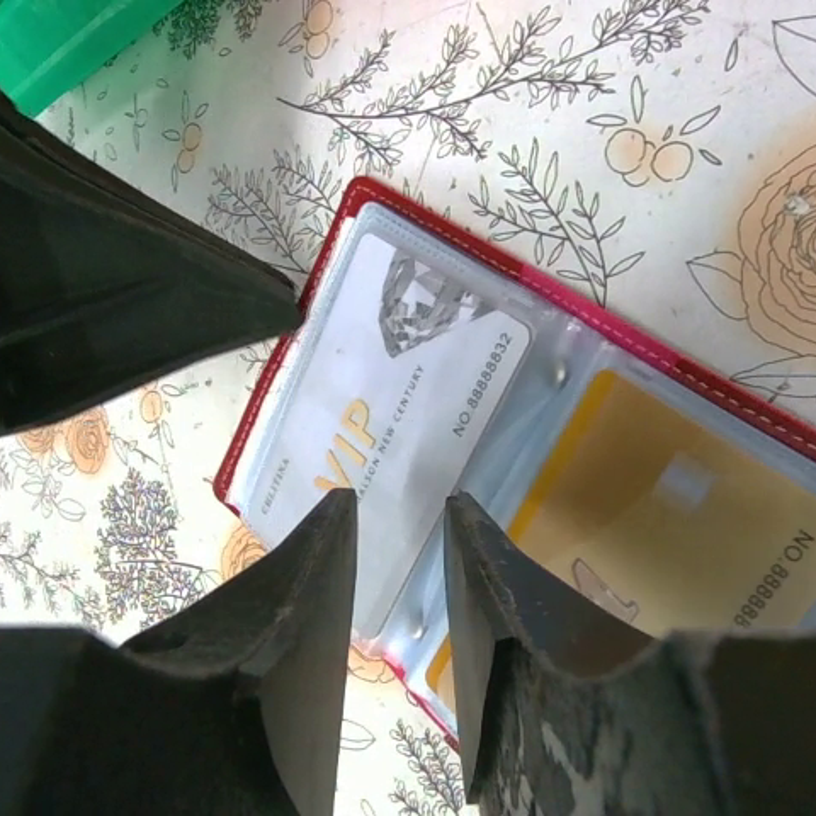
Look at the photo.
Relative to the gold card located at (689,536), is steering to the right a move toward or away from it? toward
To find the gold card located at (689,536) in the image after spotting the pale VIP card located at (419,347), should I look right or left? right
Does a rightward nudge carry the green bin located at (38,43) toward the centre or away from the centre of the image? toward the centre
